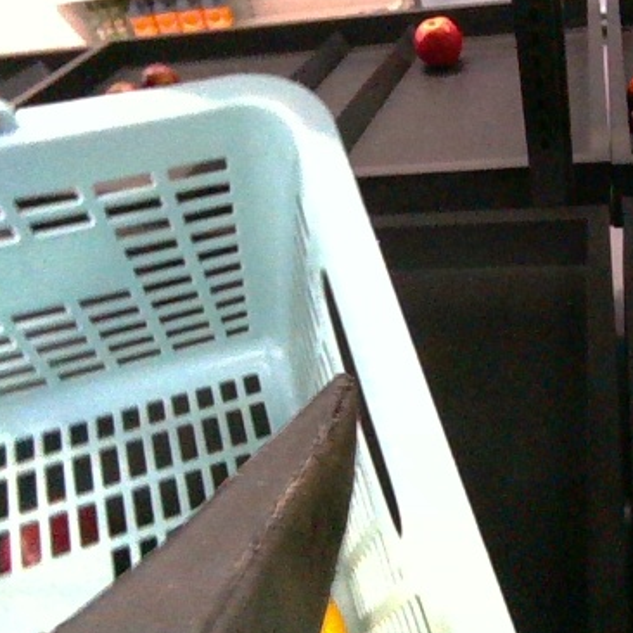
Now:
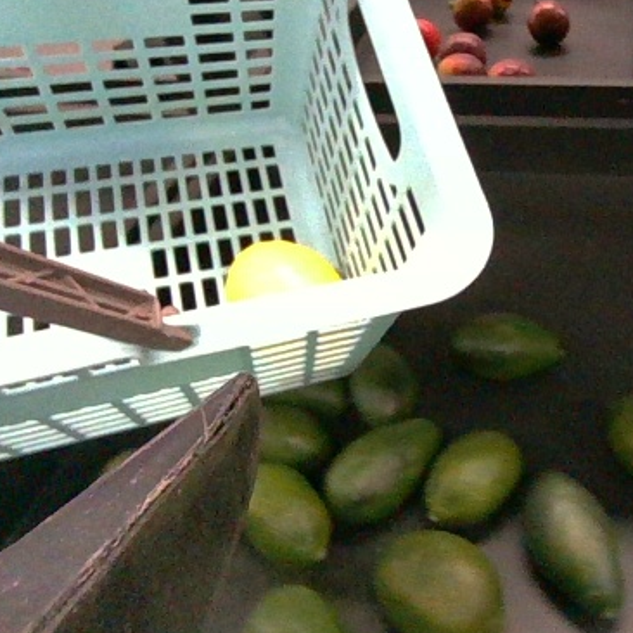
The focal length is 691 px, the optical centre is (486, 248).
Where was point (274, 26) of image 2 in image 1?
[240, 258]
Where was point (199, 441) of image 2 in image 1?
on the gripper
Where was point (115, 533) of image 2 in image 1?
on the gripper
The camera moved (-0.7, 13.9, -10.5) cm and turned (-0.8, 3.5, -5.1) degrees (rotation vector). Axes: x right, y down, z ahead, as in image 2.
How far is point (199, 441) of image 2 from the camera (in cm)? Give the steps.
Match in image 1: it moves with the camera, so can't triangulate
Depth by eye ≈ 8.1 cm
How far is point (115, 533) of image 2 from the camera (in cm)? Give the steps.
Match in image 1: it moves with the camera, so can't triangulate
Depth by eye ≈ 6.7 cm
